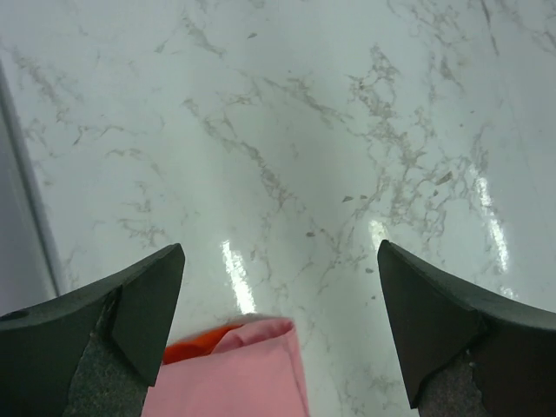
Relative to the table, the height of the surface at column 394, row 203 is 0cm.
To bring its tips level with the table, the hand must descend 26cm.
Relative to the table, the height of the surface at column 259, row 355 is 4cm.
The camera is 41cm above the table.
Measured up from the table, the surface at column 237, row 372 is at 5cm.
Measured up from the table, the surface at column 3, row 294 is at 3cm.
